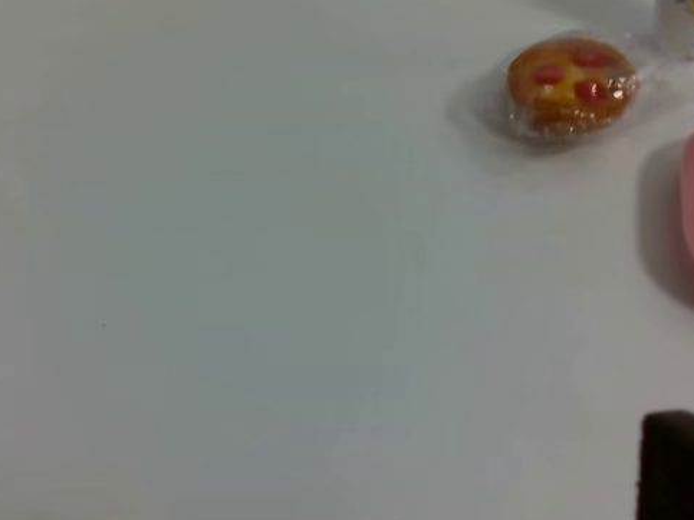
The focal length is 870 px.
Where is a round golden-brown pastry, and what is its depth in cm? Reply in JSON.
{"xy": [572, 85], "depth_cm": 49.6}
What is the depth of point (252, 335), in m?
0.43
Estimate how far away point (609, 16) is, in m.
0.59
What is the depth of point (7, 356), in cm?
42.3
